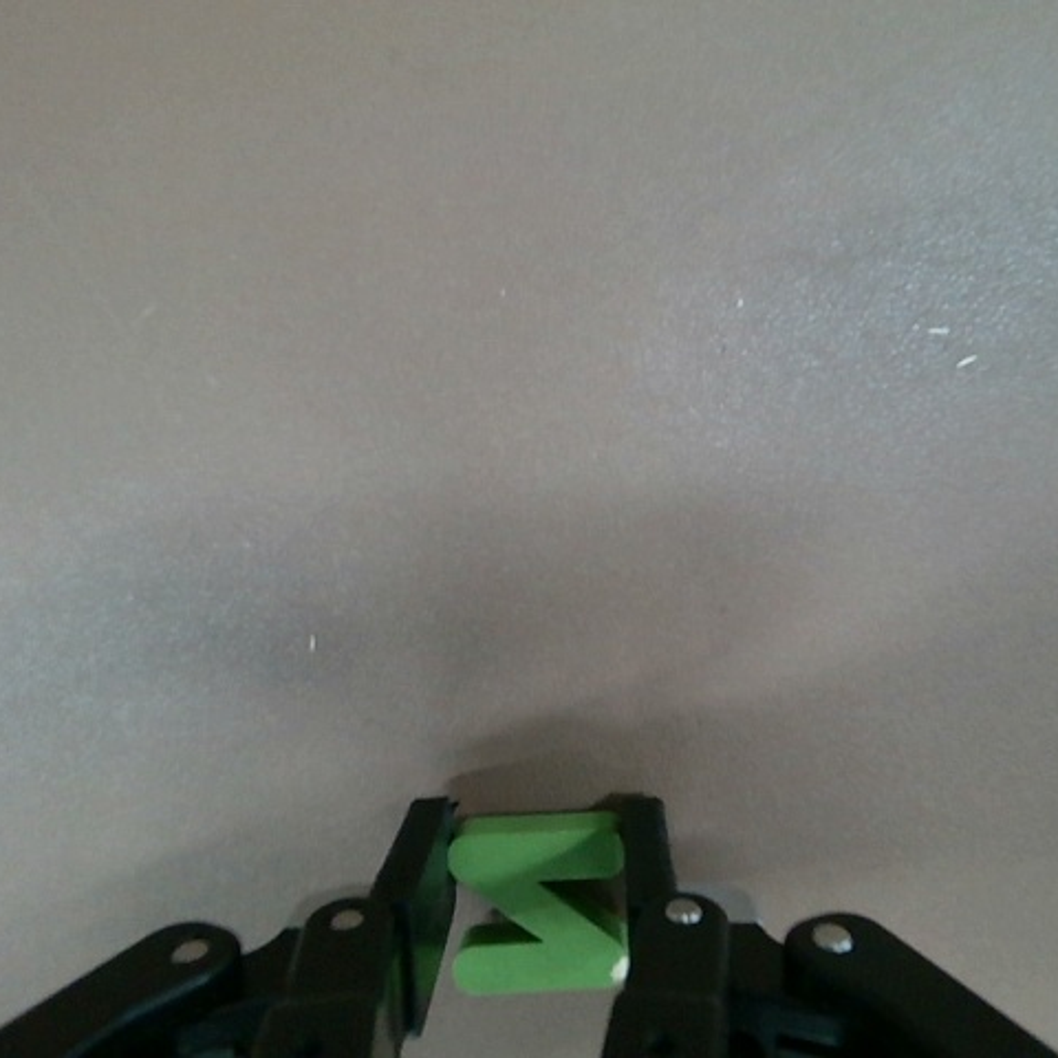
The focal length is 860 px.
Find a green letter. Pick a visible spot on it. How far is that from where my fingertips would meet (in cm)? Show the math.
Where the fingertips would meet: at (535, 843), depth ≈ 16.4 cm
Green letter: at (536, 909), depth ≈ 15.3 cm
Ahead = object depth - fingertip depth = 15.3 - 16.4 = -1.1 cm
Right of the fingertips ≈ 0.1 cm
Down from the fingertips ≈ 0.8 cm
Distance = sqrt(ahead^2 + right^2 + down^2) = sqrt((-1.1)^2 + 0.1^2 + 0.8^2) = 1.4 cm
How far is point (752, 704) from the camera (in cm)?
15.9
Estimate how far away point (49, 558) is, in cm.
16.5
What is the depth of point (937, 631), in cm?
15.6
